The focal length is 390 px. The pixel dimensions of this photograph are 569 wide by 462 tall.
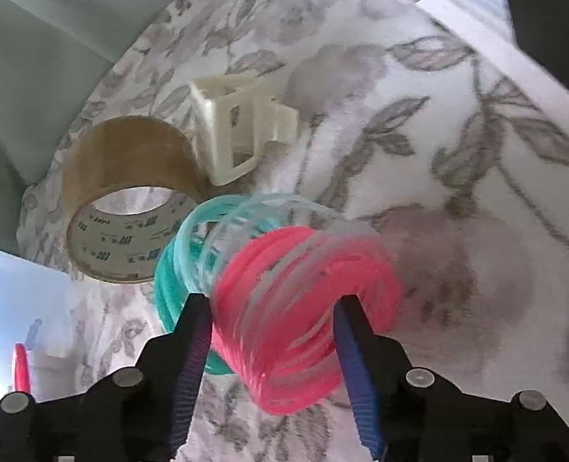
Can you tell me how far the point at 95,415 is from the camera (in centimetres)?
6.4

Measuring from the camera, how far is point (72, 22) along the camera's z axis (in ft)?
1.227

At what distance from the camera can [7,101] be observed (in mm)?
428

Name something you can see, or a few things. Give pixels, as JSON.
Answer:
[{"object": "blurred pink coils", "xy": [298, 313]}]

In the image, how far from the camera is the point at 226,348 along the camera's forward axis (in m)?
0.120

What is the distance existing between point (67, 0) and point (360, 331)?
1.554 feet

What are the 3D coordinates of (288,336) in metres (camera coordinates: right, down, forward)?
(0.001, 0.032, 0.116)

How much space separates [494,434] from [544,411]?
14 mm

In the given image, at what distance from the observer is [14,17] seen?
0.329m

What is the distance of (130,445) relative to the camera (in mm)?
63

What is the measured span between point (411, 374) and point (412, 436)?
0.051ft

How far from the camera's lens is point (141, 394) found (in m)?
0.074

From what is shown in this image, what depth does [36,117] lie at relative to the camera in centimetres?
46.6

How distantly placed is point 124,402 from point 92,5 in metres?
0.467

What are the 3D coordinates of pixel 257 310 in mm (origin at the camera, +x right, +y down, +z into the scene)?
(-8, 24, 115)
